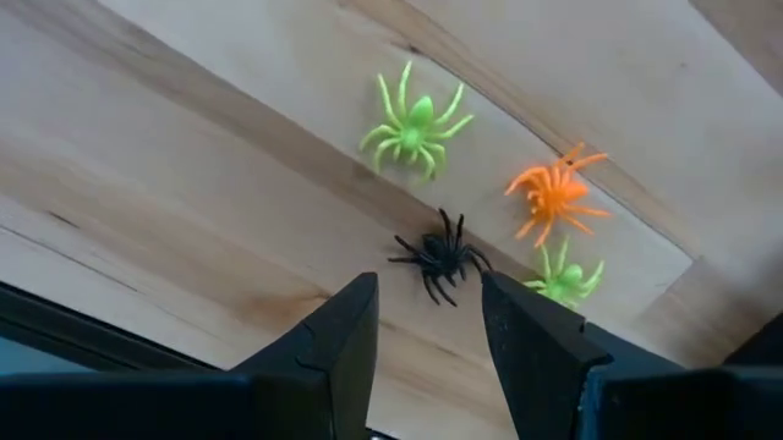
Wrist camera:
Q: In the image, to move the green spider seen at (411, 132) to the tiny black plastic spider seen at (442, 258), is the direction down or up?
A: Down.
Q: gripper goes 1.2 cm forward, fingertips short of the green spider seen at (411, 132)?
A: Yes.
